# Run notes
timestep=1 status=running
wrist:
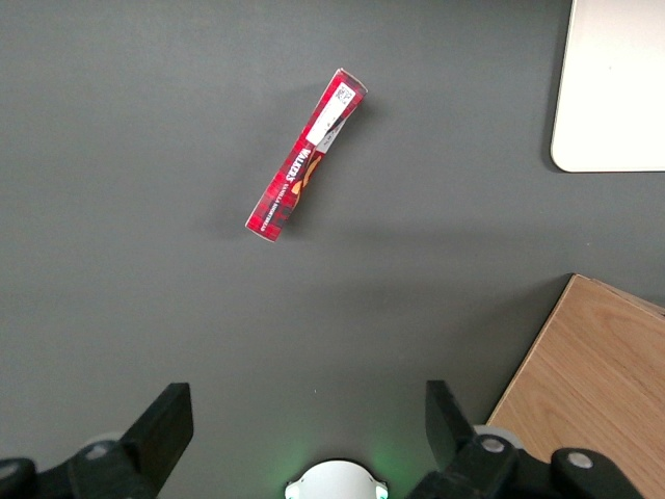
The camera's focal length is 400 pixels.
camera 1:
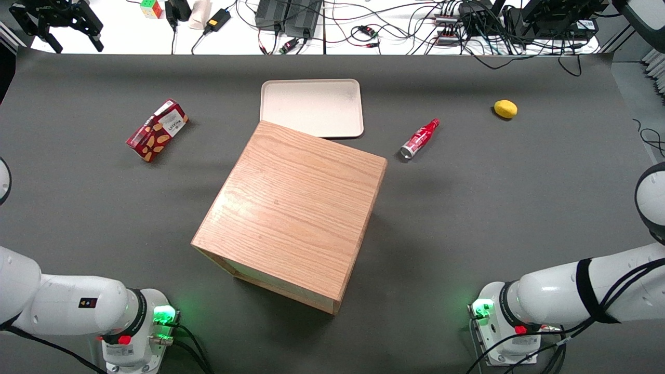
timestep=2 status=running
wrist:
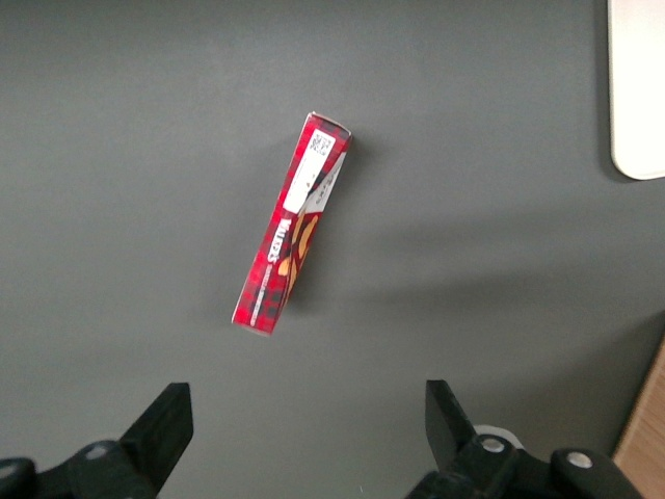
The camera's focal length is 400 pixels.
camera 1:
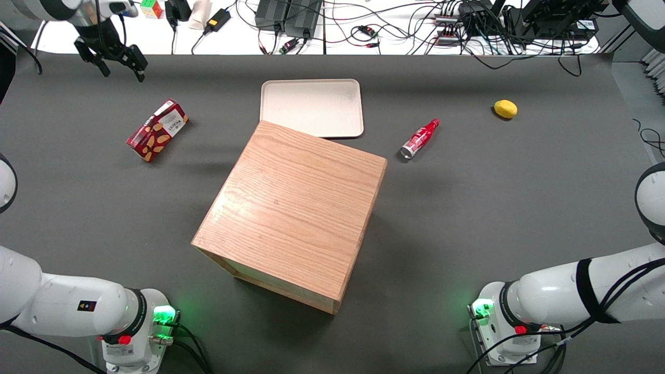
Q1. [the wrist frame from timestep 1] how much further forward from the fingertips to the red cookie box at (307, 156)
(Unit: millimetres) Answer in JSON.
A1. {"answer_mm": 315}

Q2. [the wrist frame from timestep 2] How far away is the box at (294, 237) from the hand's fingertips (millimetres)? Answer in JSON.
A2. {"answer_mm": 240}

